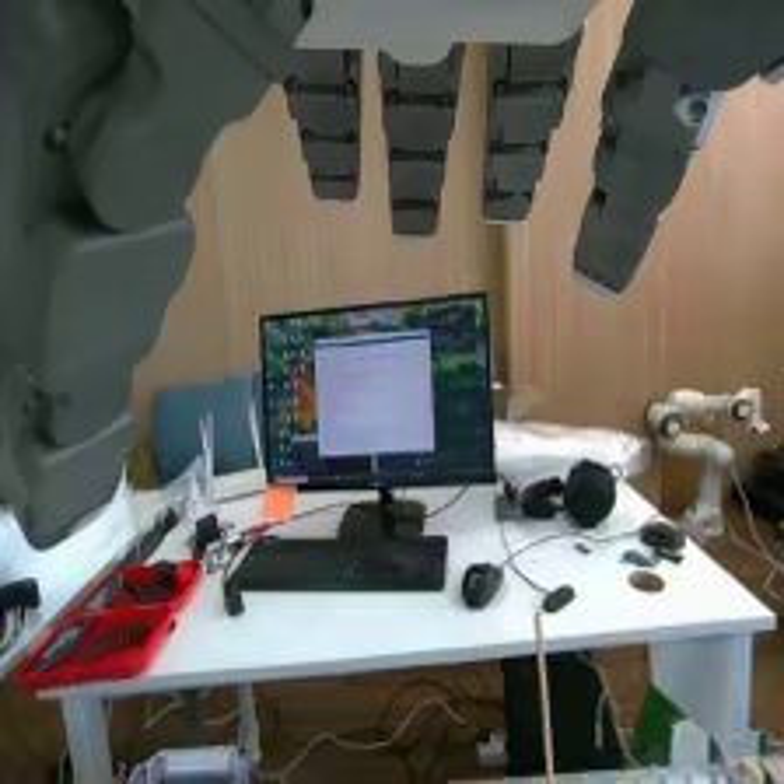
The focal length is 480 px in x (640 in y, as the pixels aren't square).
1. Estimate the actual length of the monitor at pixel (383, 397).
Roughly 539mm.
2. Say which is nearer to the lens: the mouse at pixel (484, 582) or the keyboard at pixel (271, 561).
Pretty sure it's the mouse.
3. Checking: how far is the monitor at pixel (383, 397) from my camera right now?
Close to 1111mm.
